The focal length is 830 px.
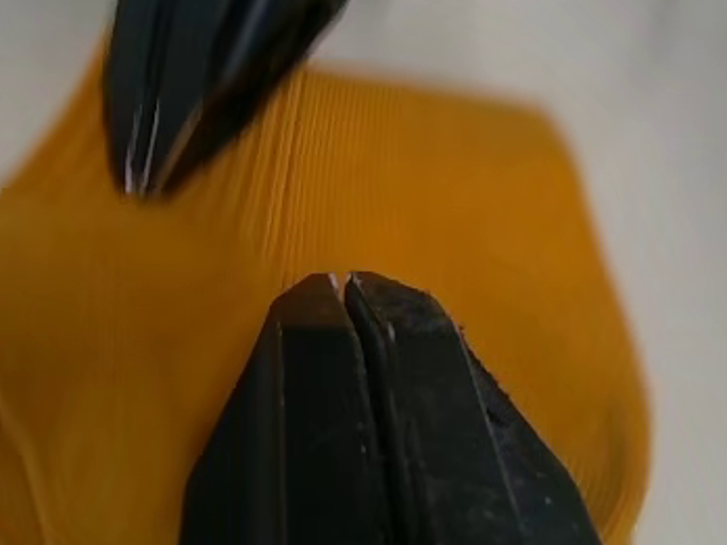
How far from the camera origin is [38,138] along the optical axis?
136 millimetres

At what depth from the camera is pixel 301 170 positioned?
12.7 centimetres

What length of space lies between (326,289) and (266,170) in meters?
0.041

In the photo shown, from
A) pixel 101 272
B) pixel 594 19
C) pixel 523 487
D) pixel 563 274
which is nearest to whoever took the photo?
pixel 523 487

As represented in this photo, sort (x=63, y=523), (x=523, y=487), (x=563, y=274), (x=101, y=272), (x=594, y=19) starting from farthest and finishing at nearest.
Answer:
(x=594, y=19), (x=563, y=274), (x=101, y=272), (x=63, y=523), (x=523, y=487)

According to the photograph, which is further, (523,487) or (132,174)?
(132,174)

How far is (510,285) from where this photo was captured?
12.9 cm

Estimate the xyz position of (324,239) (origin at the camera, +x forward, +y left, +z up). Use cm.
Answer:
(12.4, 0.6, 0.5)

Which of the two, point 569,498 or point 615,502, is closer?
point 569,498

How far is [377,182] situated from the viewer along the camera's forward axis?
0.434 feet

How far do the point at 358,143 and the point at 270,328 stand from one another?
0.062 meters

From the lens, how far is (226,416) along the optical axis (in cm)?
7.1

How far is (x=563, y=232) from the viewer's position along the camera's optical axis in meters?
0.139

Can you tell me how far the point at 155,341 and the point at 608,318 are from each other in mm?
70

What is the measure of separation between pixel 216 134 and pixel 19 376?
0.139ft

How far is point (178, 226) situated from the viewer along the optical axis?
11.6cm

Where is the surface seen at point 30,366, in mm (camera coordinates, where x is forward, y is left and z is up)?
(96, 40, -11)

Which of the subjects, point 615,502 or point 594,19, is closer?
point 615,502

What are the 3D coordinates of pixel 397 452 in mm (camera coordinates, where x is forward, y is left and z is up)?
(63, -2, -13)

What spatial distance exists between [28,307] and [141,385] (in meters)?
0.020

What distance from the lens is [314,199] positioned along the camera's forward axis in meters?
0.126

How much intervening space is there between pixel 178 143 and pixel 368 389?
53 mm

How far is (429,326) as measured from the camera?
0.078 metres
